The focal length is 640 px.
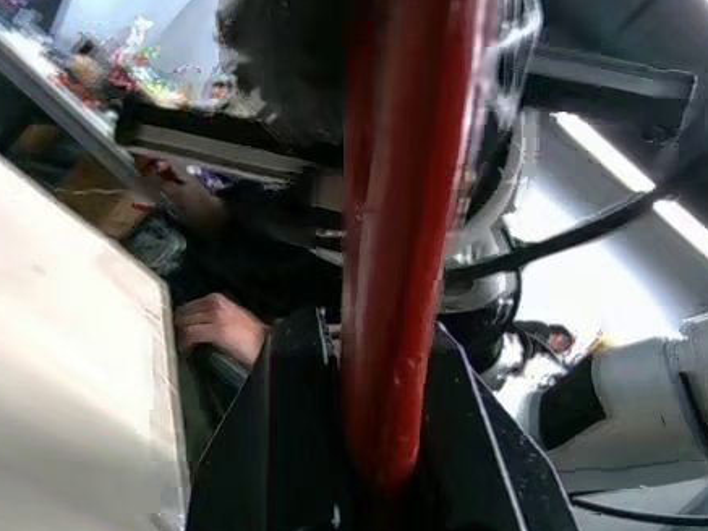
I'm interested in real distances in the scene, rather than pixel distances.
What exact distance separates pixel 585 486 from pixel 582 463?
1.3 cm

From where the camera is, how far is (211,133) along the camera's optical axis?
123 millimetres

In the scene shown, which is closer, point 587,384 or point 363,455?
point 363,455

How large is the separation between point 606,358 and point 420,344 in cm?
27.2

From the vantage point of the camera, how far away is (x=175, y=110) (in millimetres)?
123

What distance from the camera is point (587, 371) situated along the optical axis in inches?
12.07

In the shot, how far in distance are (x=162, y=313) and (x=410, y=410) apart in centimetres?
67.6

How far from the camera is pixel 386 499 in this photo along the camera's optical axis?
0.06 meters

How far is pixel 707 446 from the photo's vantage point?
26.9 centimetres

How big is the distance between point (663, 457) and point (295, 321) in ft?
0.84

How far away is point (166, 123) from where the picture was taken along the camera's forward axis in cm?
12.2

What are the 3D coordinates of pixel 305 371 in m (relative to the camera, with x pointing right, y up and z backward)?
(-0.005, -0.012, -0.071)

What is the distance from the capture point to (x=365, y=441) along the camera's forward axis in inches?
2.44

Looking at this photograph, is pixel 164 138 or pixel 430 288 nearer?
pixel 430 288

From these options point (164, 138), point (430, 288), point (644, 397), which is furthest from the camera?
point (644, 397)

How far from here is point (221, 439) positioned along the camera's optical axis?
6.4cm

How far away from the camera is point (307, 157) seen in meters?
0.12

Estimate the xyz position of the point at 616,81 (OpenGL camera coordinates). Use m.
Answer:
(0.046, 0.033, -0.119)

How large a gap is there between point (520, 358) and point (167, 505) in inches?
7.33

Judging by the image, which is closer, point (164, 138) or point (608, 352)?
point (164, 138)

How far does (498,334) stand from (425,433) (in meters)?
0.22

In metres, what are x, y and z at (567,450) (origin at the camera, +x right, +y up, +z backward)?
(0.098, -0.086, -0.303)

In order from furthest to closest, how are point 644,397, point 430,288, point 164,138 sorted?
point 644,397
point 164,138
point 430,288
